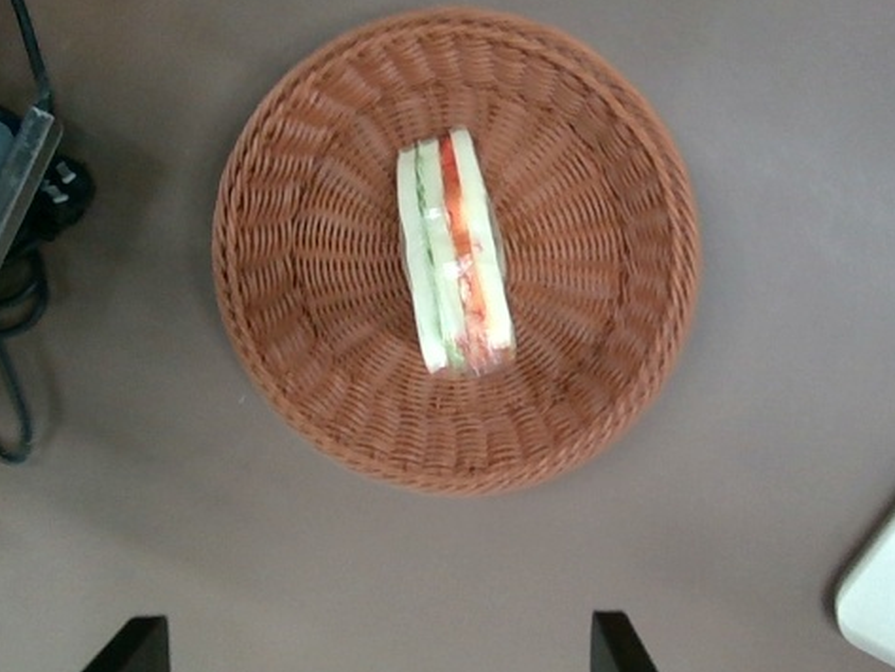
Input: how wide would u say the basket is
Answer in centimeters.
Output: 29.0
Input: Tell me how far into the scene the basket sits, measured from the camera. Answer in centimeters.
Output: 46.4
